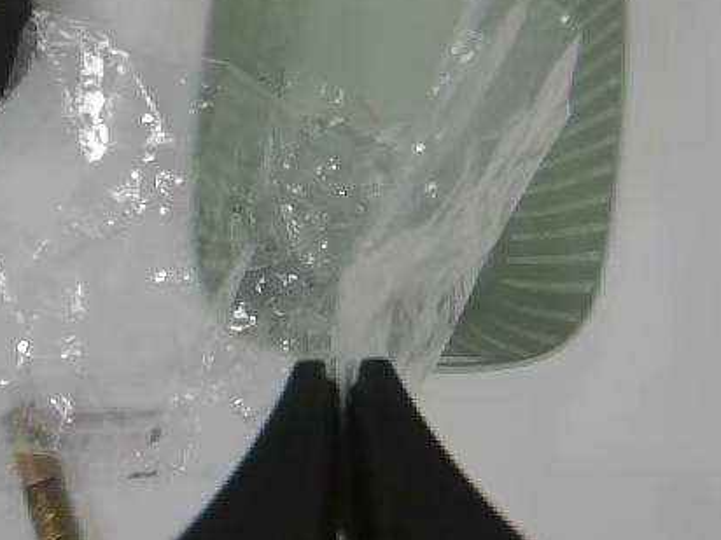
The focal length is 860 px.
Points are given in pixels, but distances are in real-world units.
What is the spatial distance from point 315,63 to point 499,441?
192mm

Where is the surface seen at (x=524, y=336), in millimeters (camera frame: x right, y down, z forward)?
(62, 25, 332)

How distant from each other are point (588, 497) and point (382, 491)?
0.34 meters

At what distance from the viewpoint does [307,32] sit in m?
0.39

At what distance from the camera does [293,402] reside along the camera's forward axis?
4.03 inches

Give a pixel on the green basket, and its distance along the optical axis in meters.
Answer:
(560, 222), 0.344 meters

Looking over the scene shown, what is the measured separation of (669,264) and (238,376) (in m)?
0.21

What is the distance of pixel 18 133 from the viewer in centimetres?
38.2

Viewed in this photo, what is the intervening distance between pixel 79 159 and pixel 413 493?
335 mm

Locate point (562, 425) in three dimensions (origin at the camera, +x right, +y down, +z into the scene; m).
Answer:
(0.092, 0.070, 0.399)

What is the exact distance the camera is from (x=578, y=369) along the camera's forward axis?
15.81 inches

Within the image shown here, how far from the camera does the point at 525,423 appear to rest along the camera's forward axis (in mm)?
398

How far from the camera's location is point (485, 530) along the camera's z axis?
79 mm

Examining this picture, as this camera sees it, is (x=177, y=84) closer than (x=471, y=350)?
No

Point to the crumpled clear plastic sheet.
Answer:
(133, 242)

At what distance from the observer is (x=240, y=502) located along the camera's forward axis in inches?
3.28

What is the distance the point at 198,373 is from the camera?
1.258ft

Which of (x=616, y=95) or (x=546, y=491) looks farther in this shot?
(x=546, y=491)

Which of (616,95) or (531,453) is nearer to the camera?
(616,95)
